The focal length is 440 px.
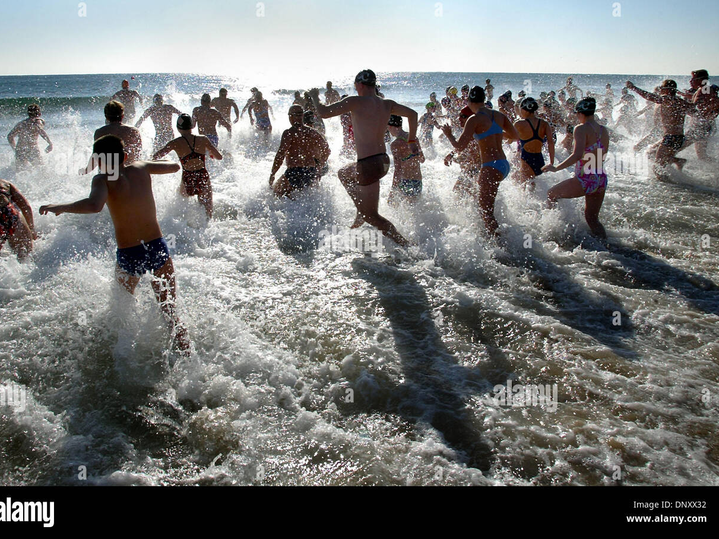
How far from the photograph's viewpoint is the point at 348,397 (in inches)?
118

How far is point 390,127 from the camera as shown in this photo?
623cm

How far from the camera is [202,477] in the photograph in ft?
7.86

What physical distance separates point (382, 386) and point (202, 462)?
1.27 meters

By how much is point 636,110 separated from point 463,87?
8.34 metres

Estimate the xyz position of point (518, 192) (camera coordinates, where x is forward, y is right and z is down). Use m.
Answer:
(6.86, 2.47, -1.20)

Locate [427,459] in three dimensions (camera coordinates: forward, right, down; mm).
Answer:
(2480, 386, 1080)

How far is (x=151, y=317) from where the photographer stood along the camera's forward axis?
3571 mm

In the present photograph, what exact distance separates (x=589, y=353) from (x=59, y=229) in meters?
6.71

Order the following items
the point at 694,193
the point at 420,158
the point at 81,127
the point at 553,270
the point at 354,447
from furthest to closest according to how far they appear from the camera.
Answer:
the point at 81,127 > the point at 694,193 > the point at 420,158 > the point at 553,270 > the point at 354,447

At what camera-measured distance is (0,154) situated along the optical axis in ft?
39.2

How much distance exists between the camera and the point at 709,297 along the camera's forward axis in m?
4.23

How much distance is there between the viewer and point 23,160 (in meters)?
8.90

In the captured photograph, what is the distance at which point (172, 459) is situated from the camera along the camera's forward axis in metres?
2.54

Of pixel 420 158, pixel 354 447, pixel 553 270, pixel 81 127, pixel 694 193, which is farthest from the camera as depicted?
pixel 81 127

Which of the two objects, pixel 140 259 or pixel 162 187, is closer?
pixel 140 259

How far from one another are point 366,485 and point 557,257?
3.89 meters

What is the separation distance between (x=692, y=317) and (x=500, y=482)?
9.09ft

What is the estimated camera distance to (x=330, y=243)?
5950mm

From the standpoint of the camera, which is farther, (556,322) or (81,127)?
(81,127)

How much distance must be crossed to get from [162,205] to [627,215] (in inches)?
289

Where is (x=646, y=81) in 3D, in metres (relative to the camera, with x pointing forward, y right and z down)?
(63.16, 41.06, -26.89)

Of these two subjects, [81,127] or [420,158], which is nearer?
[420,158]
